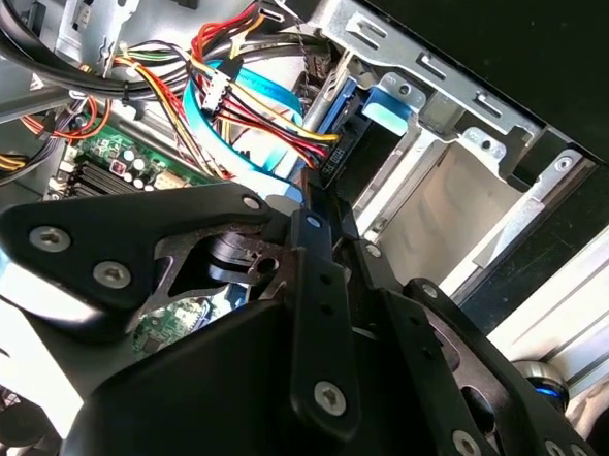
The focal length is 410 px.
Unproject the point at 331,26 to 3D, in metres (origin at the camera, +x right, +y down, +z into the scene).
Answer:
(0.008, -0.063, 0.126)

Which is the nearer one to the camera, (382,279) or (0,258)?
(0,258)

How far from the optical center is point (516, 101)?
127 mm

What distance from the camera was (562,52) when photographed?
0.119 m

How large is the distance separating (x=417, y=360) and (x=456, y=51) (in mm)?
91

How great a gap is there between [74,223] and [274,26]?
7.12 inches

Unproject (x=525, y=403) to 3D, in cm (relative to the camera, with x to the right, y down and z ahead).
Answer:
(4.9, 3.9, 9.1)

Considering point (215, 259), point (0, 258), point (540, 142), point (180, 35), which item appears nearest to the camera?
point (0, 258)

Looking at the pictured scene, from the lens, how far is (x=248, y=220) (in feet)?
0.350

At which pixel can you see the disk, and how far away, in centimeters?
(343, 125), 15.6 centimeters

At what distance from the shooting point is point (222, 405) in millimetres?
63

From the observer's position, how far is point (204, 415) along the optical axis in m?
0.060

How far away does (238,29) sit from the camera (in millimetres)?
176

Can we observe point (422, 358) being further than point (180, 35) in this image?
No

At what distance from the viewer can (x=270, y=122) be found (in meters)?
0.158

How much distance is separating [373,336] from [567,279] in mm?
334

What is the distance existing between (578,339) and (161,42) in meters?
0.430

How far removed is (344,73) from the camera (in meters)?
0.161
